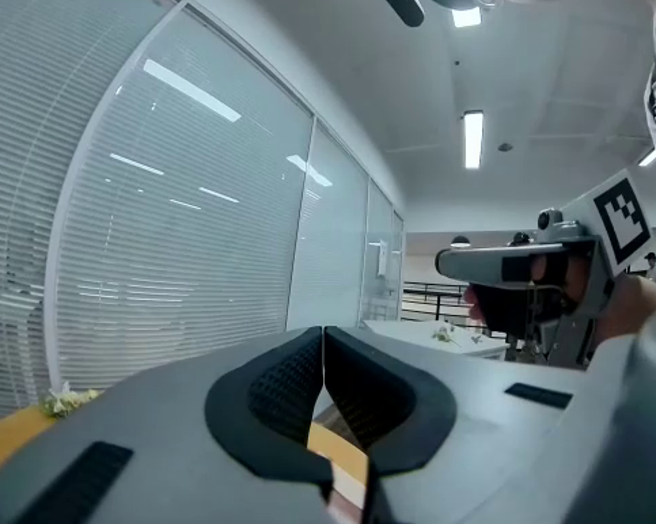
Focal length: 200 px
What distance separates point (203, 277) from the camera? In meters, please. 0.801
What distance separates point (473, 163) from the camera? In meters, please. 2.399
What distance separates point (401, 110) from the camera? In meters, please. 2.381
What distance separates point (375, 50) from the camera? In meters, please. 1.547
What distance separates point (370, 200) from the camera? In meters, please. 2.353
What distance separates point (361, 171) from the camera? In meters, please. 2.115
